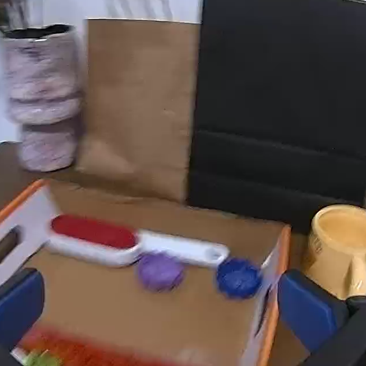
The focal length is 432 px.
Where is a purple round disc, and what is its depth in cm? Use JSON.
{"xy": [160, 270], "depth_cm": 48.7}
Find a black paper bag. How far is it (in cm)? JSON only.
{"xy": [287, 98], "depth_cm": 52.3}
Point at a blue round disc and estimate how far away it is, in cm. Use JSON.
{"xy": [238, 278], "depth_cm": 47.6}
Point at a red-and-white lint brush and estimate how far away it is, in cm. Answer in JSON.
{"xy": [97, 237], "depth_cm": 52.8}
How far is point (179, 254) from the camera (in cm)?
51.4
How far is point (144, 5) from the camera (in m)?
0.649
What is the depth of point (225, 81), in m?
0.548
